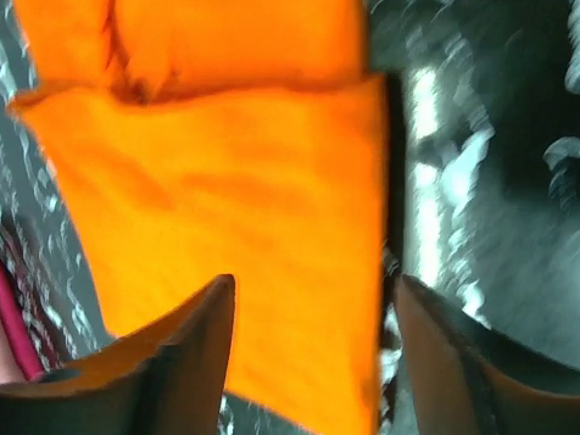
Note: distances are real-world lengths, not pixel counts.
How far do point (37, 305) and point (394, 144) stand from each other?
0.44 metres

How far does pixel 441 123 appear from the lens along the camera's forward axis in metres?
0.17

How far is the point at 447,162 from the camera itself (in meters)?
0.17

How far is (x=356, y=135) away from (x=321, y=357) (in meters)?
0.12

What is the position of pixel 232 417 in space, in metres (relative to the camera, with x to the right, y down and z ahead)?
(-0.041, 0.144, 0.343)

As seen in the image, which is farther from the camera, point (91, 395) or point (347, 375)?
point (347, 375)

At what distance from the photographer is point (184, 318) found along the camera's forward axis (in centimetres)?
10.7

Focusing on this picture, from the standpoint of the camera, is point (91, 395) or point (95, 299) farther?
point (95, 299)

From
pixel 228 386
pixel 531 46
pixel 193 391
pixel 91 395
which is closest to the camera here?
pixel 91 395

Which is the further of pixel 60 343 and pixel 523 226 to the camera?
pixel 60 343

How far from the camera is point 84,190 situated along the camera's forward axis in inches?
12.06

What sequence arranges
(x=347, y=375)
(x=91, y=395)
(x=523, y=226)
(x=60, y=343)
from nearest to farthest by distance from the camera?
(x=91, y=395), (x=523, y=226), (x=347, y=375), (x=60, y=343)

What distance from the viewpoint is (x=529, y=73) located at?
14.3cm

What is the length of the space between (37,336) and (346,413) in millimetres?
420

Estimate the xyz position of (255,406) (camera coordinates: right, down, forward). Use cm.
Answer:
(-2.3, 12.6, 31.7)

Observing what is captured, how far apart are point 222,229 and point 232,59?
3.27 inches

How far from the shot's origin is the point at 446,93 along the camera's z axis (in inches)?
6.32

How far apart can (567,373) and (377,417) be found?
0.18 meters

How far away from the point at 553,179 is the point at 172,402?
0.435 feet

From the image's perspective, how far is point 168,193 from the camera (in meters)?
0.25

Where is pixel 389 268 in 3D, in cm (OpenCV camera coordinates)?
(4.3, 2.2, 20.4)

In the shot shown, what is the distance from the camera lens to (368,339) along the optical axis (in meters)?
0.21

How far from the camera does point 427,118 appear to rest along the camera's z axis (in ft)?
0.55
